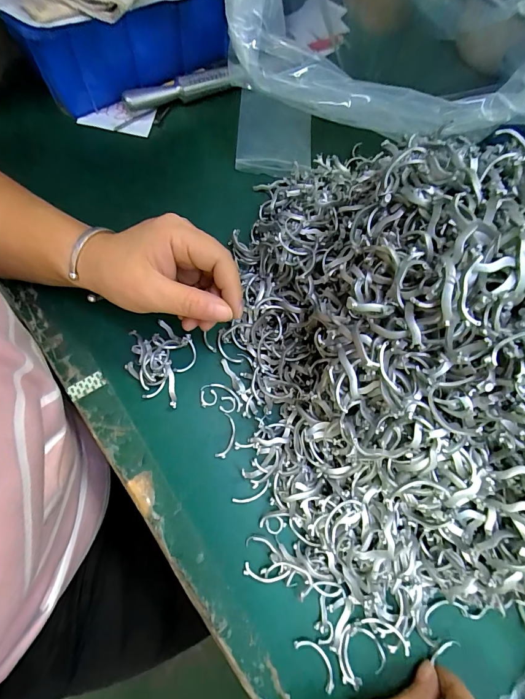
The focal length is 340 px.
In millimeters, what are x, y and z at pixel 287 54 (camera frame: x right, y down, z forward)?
(19, -223, 259)

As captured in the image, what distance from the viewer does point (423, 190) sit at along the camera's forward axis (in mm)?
201

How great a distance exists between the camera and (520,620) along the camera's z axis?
0.253m

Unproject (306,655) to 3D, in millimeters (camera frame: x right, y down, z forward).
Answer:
(30, 207, 231)

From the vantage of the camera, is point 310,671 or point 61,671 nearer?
point 310,671

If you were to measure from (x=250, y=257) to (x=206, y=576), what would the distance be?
262 millimetres

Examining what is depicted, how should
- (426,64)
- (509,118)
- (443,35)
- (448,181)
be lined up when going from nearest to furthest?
(448,181) → (509,118) → (443,35) → (426,64)

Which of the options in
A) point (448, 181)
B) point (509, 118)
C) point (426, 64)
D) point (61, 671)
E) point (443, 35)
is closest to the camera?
point (448, 181)

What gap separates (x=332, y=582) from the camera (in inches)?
9.43

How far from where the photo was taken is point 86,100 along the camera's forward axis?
0.367 metres

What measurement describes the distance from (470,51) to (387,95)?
1.266ft

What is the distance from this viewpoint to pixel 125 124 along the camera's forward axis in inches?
14.68

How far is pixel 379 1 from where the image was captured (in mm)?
379

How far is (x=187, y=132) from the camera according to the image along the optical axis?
388mm

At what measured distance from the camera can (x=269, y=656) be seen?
230mm

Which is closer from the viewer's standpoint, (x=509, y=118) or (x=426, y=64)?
(x=509, y=118)

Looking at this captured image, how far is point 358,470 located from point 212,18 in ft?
1.535

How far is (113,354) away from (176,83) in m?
0.318

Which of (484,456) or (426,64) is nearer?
(484,456)

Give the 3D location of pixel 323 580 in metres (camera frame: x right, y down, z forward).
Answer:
(0.042, 0.160, 0.236)

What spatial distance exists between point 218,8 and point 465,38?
0.330m

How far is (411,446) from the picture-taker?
0.190 m

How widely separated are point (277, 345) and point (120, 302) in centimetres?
12.7
